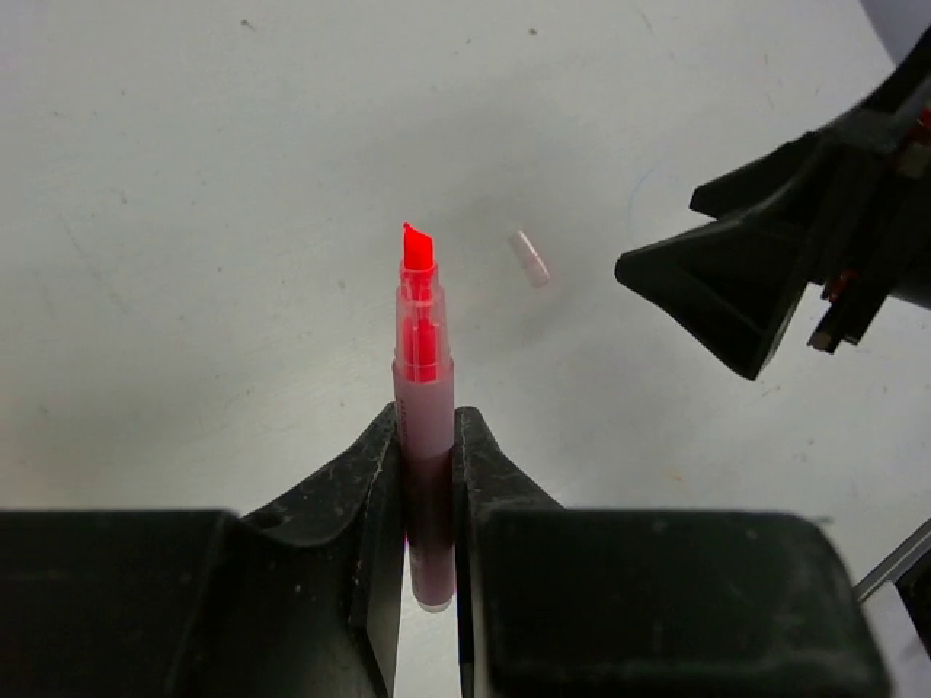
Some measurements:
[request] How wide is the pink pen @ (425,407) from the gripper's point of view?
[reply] 1.0 cm
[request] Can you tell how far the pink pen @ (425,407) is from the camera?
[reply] 10.5 cm
